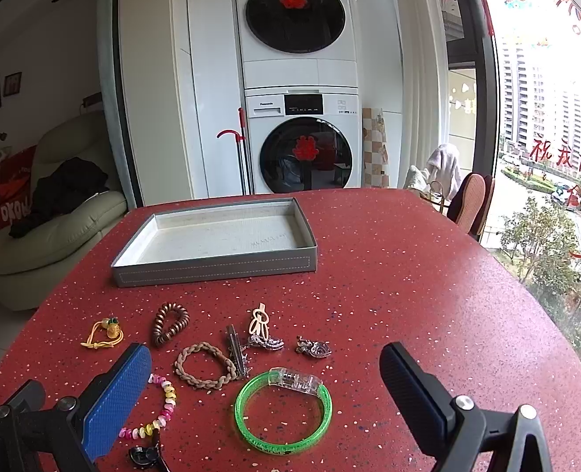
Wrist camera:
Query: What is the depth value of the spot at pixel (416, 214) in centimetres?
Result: 54.4
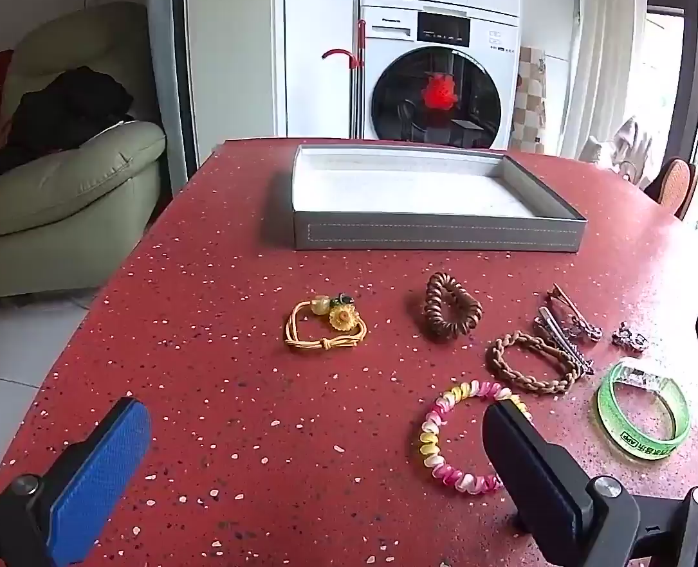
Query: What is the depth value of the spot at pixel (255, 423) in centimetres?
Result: 19.9
